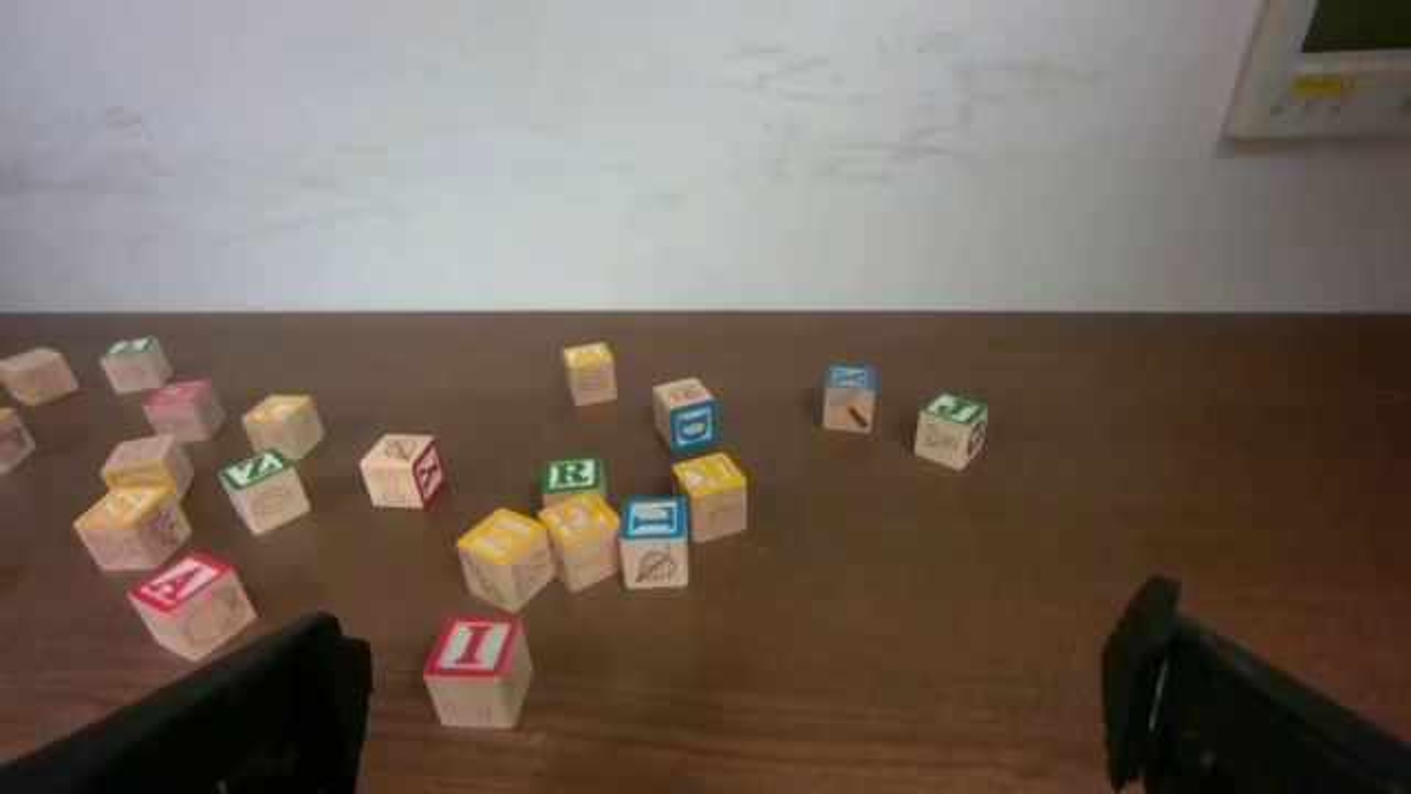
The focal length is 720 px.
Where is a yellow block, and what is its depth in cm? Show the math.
Position in the image: (501, 537)
Edges: (477, 555), (528, 517)
Span in pixels = √((528 − 477)² + (555 − 517)²) = 64 px
Actual span ≈ 2.9 cm
Depth = focal length × actual span ÷ span in pixels = 720 × 2.9 ÷ 64 = 32.6 cm
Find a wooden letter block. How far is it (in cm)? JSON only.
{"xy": [135, 528], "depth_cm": 35.4}
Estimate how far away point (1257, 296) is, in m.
0.58
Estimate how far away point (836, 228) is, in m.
0.59
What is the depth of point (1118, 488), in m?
0.39
